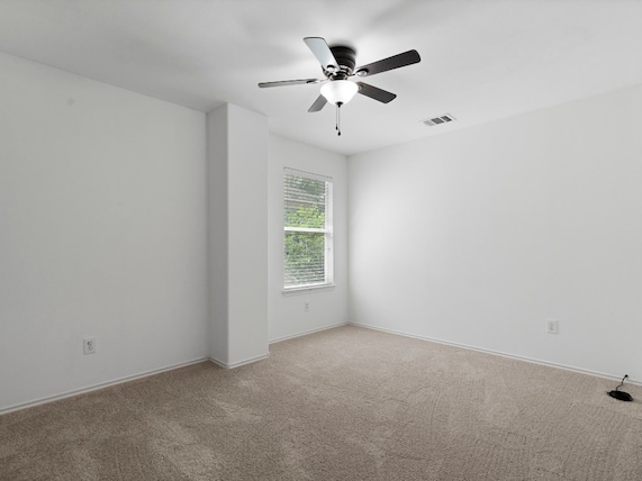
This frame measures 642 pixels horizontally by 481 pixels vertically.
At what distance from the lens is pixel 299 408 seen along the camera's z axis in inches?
101

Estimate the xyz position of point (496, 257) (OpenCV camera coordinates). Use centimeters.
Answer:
(191, 19, 391)

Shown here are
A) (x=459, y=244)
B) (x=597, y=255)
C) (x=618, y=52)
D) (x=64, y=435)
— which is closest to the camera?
(x=64, y=435)

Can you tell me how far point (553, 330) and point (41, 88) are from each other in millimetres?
4953

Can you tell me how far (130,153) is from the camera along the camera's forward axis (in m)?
3.07

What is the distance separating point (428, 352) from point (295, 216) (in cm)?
227

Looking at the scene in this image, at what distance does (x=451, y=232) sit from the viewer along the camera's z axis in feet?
14.0

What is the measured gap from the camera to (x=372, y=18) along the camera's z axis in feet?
6.93

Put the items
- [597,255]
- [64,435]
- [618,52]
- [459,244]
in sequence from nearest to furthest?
[64,435]
[618,52]
[597,255]
[459,244]

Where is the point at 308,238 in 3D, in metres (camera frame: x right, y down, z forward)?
(-0.18, -0.02, 4.79)

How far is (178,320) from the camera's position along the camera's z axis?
3.38 meters

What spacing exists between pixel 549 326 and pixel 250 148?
349 centimetres

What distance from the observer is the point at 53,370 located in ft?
8.56

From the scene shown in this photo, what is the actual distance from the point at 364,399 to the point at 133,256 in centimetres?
232

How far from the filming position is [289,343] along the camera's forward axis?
4238 mm

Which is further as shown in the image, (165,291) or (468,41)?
(165,291)

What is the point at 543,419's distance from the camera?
245 cm

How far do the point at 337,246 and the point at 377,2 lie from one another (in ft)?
11.5

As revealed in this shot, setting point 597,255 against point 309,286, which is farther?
point 309,286

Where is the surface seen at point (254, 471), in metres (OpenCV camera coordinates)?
(-0.36, 1.23, 1.85)

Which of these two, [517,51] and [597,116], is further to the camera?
[597,116]

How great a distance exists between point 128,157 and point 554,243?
13.4 ft

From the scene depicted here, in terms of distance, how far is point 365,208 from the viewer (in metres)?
5.10
